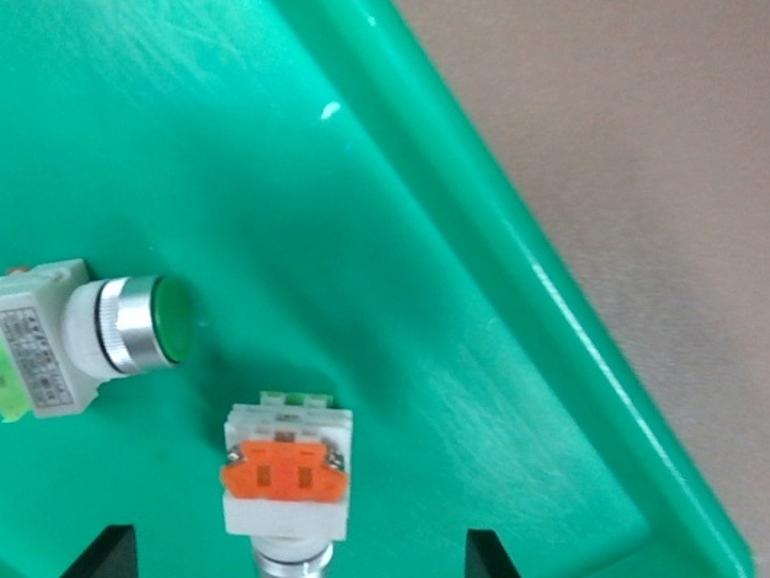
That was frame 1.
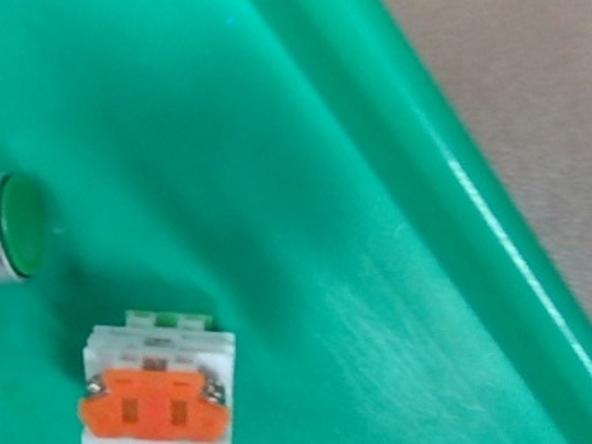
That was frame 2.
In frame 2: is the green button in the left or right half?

left

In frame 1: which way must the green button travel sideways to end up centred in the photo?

right

